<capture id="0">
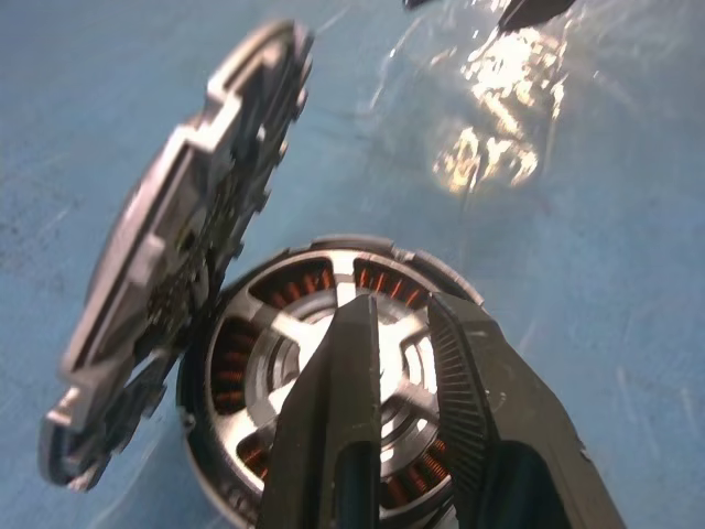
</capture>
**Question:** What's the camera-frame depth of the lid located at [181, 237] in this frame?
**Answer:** 2.9 inches

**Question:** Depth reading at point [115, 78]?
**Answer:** 10.3 inches

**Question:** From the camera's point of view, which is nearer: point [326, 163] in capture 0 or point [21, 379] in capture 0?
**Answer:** point [21, 379] in capture 0

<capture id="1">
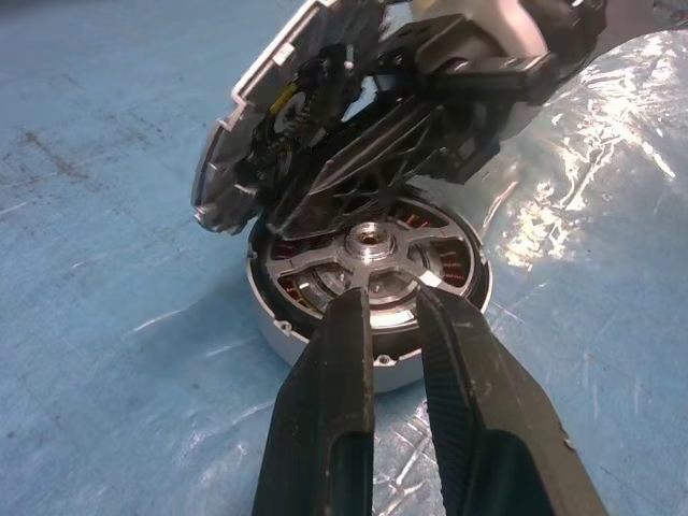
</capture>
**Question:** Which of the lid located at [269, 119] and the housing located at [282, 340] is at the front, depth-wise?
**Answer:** the lid

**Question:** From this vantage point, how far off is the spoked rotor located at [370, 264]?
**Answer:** 5.6 inches

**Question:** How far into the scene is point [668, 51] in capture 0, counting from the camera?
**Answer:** 11.5 inches

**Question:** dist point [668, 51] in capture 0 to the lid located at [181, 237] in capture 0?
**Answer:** 14.1 inches

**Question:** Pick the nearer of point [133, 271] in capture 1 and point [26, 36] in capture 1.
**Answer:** point [133, 271] in capture 1

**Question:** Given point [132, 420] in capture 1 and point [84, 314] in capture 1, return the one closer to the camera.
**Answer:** point [132, 420] in capture 1

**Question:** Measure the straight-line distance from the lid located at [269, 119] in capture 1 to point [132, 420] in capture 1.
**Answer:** 4.4 inches

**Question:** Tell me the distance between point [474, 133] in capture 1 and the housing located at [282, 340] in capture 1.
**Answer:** 4.1 inches

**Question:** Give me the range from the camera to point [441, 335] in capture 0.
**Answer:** 3.4 inches

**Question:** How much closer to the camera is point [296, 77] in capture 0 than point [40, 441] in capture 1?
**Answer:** 1.6 inches

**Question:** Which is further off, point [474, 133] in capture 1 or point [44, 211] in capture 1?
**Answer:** point [44, 211] in capture 1

